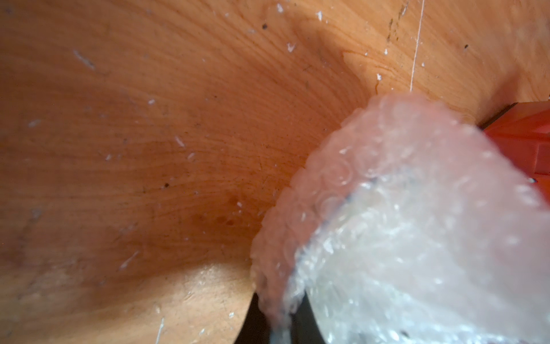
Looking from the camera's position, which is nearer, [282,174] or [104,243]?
[104,243]

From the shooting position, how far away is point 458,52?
7.84 inches

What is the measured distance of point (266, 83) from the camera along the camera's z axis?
0.102 metres

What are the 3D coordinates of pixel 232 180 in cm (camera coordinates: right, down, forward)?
(-2.3, 0.6, 10.0)

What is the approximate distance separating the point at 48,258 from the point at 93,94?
59mm

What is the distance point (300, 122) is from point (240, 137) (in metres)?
0.038

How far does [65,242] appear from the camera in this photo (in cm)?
7.2

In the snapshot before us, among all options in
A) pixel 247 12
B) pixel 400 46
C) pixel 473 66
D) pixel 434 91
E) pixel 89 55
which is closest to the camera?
pixel 89 55

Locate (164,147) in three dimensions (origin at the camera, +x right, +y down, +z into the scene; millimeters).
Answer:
(-48, -8, 83)

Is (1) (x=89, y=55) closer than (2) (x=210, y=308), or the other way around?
(1) (x=89, y=55)

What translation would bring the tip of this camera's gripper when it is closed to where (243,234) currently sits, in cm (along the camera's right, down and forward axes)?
(-1.8, -1.6, 1.3)

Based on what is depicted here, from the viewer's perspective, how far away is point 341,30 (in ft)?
0.396

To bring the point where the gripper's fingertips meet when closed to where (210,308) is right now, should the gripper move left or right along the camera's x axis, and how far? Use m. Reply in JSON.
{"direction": "left", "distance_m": 0.036}

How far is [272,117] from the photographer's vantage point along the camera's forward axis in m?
0.106

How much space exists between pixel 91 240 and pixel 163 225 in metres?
0.025

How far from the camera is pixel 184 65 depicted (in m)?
0.082

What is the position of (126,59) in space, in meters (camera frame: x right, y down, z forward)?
(-0.057, -0.038, 0.073)

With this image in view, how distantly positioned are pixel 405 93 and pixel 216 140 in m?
0.162

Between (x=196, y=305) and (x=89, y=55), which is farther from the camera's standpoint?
(x=196, y=305)

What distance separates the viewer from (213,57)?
87 mm

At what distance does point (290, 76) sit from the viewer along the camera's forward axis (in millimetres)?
108

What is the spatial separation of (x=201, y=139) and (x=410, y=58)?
0.582 ft

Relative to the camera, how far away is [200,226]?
0.096m

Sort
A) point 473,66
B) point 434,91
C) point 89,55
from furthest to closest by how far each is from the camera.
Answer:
point 473,66
point 434,91
point 89,55

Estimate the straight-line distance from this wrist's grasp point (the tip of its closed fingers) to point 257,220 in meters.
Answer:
0.029

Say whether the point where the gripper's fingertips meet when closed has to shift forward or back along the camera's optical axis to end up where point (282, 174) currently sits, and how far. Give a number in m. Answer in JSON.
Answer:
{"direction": "forward", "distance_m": 0.020}

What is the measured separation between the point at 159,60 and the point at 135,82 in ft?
0.041
